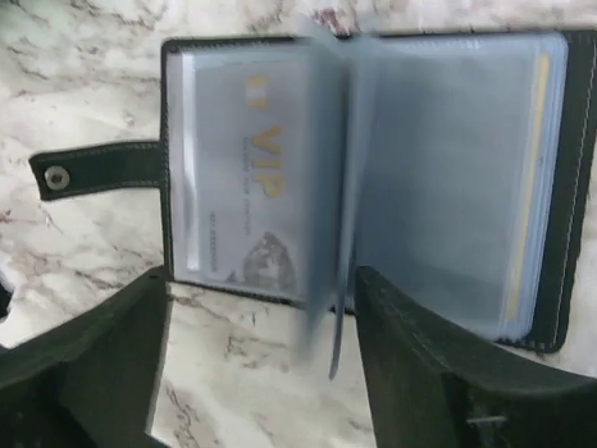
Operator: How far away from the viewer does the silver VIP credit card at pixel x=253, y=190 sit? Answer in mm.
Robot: 193 millimeters
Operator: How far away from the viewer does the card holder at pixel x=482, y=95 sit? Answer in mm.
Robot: 156 millimeters
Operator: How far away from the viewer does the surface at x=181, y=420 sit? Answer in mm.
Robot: 242 millimeters
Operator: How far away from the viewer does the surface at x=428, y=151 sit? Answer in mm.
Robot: 165 millimeters
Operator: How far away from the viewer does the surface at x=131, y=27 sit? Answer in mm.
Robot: 211 millimeters
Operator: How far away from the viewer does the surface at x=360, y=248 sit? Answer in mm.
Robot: 181 millimeters
